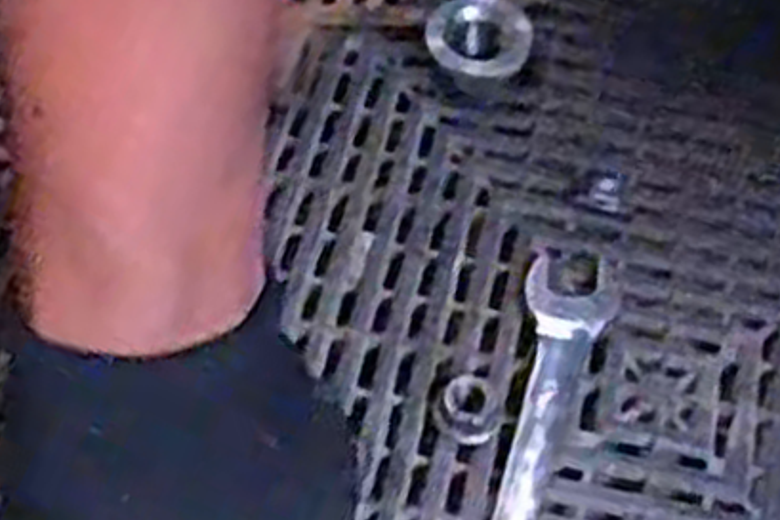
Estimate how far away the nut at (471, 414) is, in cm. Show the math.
Opposite edges: (467, 372), (467, 446)
Actual size ≈ 2.5 cm
Size in pixels = 446 − 372 = 74 px
Focal length ≈ 1440 px
Depth = focal length × actual size / size in pixels = 1440 × 2.5 / 74 = 48.6 cm
